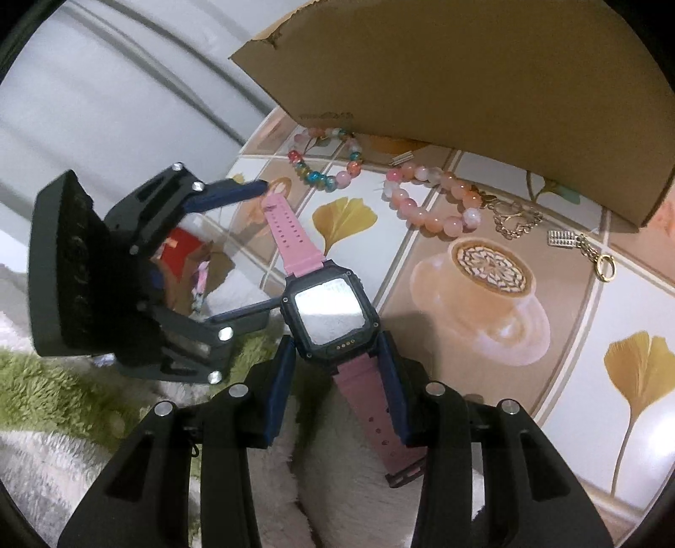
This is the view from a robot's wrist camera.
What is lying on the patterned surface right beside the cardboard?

Beaded bracelets and a small chain

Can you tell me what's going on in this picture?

Black gripper jaws are around a watch with a pink strap, near beaded bracelets and a cardboard box on a surface patterned with ginkgo leaves and coffee cups.

Work out how far the pink watch at x=327, y=312 is from the camera's viewpoint.

~11.3 cm

